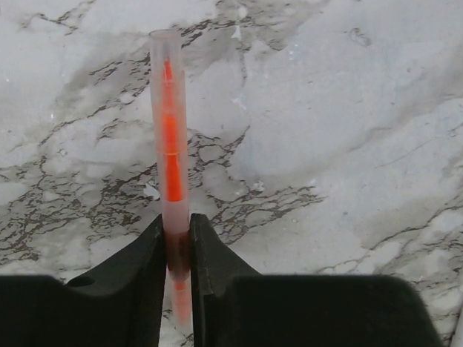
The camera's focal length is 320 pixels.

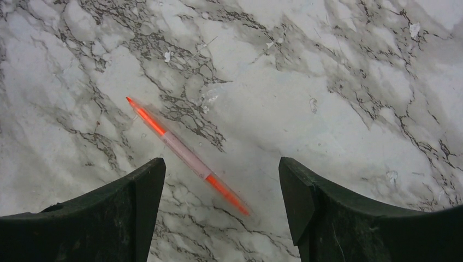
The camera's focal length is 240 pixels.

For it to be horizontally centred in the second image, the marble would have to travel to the left.
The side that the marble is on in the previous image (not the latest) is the right.
